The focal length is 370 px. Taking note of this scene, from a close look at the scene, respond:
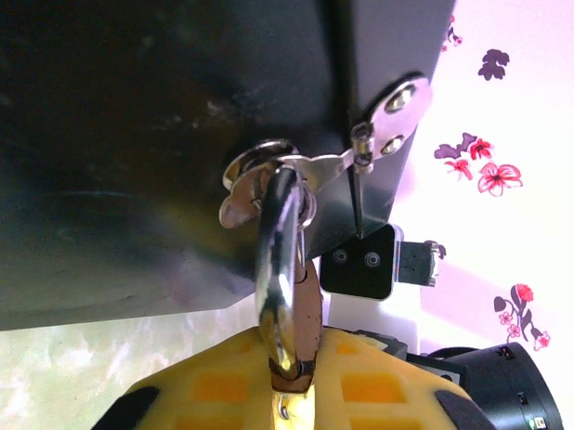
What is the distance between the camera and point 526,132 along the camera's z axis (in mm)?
600

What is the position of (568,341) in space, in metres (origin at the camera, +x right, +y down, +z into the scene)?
(0.437, 0.196, 0.557)

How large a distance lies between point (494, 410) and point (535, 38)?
2.139 ft

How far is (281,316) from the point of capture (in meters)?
0.064

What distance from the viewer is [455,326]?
58.8 cm

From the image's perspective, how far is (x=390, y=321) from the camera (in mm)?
198

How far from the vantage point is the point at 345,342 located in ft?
0.271

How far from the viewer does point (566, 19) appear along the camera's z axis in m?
0.602

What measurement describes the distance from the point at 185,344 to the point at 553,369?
0.577m

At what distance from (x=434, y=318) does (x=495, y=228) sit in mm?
178

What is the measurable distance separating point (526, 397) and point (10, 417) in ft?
0.828

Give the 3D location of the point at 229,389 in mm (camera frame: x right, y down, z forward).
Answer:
(-10, 32, 66)

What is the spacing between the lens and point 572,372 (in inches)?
21.74

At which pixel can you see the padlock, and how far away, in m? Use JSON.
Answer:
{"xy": [276, 261], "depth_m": 0.060}

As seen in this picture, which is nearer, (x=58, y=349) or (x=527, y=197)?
(x=58, y=349)

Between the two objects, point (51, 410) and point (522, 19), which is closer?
point (51, 410)

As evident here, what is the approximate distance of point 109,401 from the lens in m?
0.200

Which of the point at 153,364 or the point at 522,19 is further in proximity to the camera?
the point at 522,19
